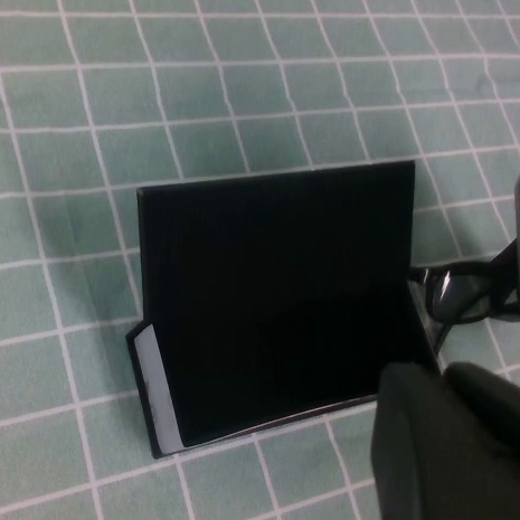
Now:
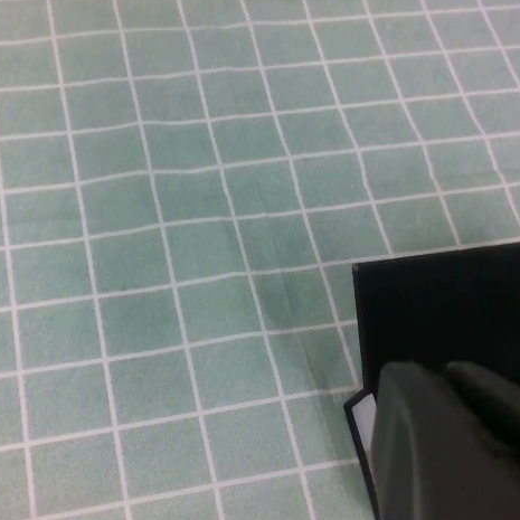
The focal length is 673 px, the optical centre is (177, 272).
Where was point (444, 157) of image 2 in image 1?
[239, 80]
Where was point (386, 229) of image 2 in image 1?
[178, 153]
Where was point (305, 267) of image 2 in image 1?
[92, 190]
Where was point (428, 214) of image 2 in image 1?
[221, 139]
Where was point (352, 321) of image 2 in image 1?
[137, 249]
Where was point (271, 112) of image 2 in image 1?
[58, 12]
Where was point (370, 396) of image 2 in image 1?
[150, 327]
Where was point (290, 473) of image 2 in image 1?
[65, 410]
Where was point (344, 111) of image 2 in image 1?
[140, 20]
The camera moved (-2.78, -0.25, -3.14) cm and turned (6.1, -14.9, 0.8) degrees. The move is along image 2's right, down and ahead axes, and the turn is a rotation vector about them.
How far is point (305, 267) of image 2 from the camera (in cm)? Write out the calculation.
In image 1: (92, 190)
Lens distortion: small
With the camera's turn undone = (92, 190) rotated by (-6.1, 14.9, -0.8) degrees = (268, 262)
Disparity in x = 268 - 305 = -37 px
Pixels from centre = 268 - 177 = 91 px
Depth = (focal length * move right - pixels from centre * move ahead) / disparity = (673 * (-2.78) - 91 * (-3.14)) / (-37) = (-1870.94 - (-285.74)) / (-37) = -1585.2 / (-37) = 42.8 cm
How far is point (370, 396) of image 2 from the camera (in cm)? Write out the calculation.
In image 1: (150, 327)
Lens distortion: small
With the camera's turn undone = (150, 327) rotated by (-6.1, 14.9, -0.8) degrees = (330, 402)
Disparity in x = 330 - 370 = -40 px
Pixels from centre = 330 - 177 = 153 px
Depth = (focal length * move right - pixels from centre * move ahead) / disparity = (673 * (-2.78) - 153 * (-3.14)) / (-40) = (-1870.94 - (-480.42)) / (-40) = -1390.52 / (-40) = 34.8 cm
